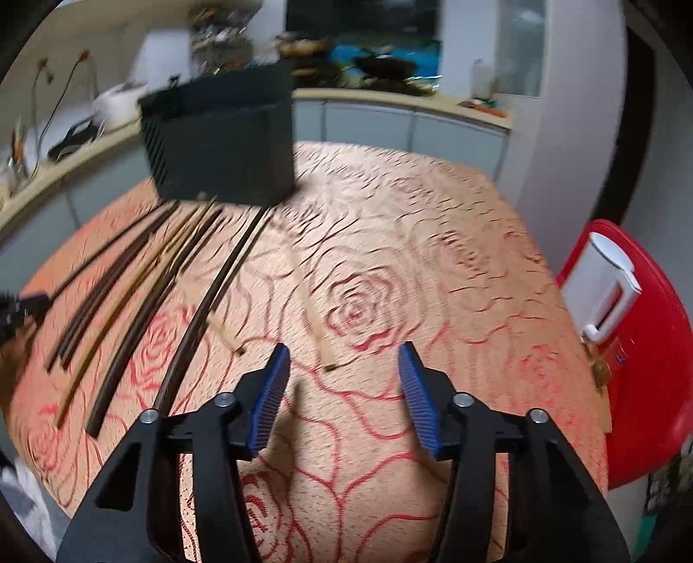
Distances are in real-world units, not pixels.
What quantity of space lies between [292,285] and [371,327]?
0.219 ft

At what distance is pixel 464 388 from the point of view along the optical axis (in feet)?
0.449

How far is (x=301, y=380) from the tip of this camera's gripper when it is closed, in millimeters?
32

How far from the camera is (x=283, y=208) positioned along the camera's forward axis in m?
0.283

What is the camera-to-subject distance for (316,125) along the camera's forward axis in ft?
3.230

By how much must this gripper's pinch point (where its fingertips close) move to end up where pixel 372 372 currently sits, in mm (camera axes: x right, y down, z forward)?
(15, 13, 16)

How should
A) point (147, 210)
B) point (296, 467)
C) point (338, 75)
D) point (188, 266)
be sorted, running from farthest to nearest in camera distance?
point (338, 75)
point (147, 210)
point (188, 266)
point (296, 467)

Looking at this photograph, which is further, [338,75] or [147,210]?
[338,75]

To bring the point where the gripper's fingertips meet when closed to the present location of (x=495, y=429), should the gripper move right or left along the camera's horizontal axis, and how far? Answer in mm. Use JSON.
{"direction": "right", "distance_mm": 44}

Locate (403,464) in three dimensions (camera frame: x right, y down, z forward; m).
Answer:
(0.029, 0.087, 0.106)

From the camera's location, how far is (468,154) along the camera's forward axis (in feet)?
2.918

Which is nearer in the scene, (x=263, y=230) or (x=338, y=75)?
(x=263, y=230)

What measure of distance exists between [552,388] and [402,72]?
1294 millimetres

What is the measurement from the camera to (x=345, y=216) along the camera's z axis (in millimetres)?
272

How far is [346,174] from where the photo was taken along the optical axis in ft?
1.191

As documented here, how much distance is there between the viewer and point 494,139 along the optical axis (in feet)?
2.647

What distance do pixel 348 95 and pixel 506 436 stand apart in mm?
1128

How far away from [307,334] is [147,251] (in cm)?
20.3

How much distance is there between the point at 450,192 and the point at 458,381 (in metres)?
0.288

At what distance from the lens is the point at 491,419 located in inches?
2.56

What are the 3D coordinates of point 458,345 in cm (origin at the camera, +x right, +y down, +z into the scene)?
(7.4, 4.0, 16.0)

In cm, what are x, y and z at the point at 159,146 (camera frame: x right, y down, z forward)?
(-23.7, -17.7, 24.8)

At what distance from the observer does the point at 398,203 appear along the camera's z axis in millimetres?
301

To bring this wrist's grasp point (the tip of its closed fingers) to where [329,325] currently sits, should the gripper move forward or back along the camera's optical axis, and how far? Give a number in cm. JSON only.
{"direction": "forward", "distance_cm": 4.0}

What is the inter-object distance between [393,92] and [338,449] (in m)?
1.260

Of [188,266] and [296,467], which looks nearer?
[296,467]

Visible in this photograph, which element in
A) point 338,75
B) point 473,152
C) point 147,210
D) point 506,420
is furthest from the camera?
point 338,75
